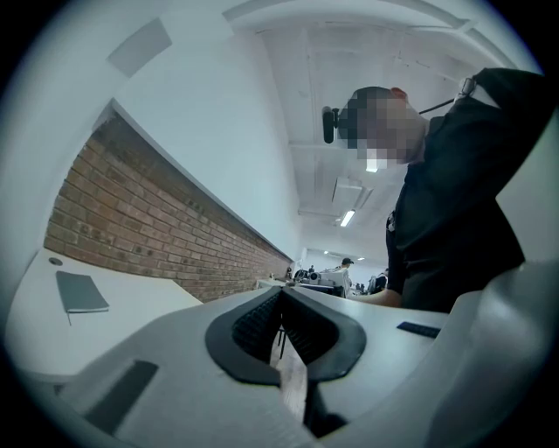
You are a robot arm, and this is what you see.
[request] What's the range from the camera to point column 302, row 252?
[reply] 501.7 cm
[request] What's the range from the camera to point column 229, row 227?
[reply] 132.2 cm
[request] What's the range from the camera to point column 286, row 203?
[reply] 270.7 cm
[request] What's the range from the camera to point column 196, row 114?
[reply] 57.1 cm
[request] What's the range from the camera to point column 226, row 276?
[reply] 135.5 cm
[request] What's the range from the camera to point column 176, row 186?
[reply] 72.2 cm
